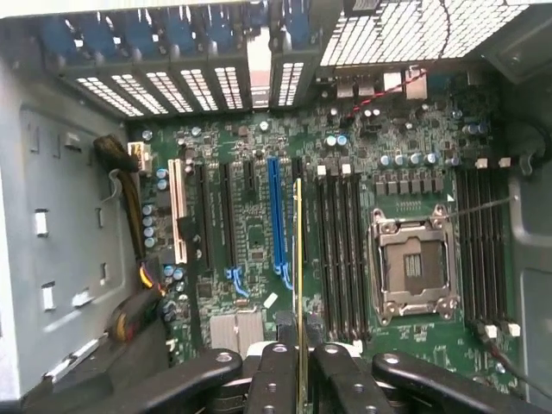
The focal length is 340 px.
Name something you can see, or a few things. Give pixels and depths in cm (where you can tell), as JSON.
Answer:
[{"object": "ram", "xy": [297, 258]}, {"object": "CPU socket", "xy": [414, 258], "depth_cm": 29.8}]

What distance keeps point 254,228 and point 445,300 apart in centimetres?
17.8

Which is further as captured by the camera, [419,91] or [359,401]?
[419,91]

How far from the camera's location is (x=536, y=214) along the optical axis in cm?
28.0

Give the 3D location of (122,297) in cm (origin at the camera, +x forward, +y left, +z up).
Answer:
(25.6, 11.6, -6.6)

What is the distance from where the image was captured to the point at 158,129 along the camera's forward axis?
29.2 centimetres

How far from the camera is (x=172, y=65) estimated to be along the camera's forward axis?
189 mm

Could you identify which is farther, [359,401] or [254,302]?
[254,302]

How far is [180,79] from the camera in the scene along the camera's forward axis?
0.210 meters

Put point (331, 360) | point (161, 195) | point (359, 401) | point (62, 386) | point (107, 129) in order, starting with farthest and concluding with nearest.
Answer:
point (161, 195) → point (107, 129) → point (62, 386) → point (331, 360) → point (359, 401)

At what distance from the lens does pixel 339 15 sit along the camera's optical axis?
0.609ft

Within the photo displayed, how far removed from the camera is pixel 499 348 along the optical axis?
30.3 centimetres

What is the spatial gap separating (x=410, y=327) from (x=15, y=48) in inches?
13.18

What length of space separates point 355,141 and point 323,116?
36 mm

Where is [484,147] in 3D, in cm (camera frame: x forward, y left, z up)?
(29.9, -18.6, 5.7)

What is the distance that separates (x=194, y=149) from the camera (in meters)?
0.292

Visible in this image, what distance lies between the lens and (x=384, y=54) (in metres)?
0.246

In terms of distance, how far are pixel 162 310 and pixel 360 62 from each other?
25.4 centimetres
